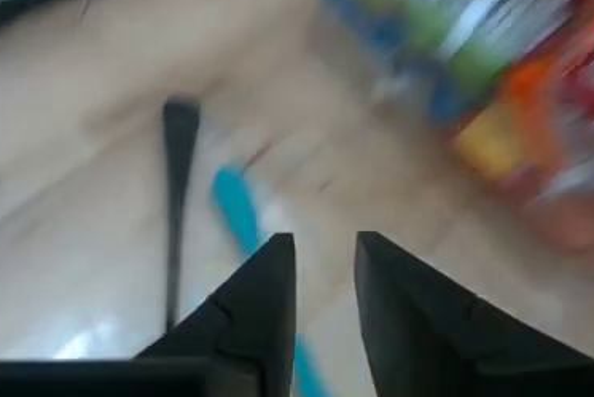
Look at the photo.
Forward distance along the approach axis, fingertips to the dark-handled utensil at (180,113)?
6.8 in

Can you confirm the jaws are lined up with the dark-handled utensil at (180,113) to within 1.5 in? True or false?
false

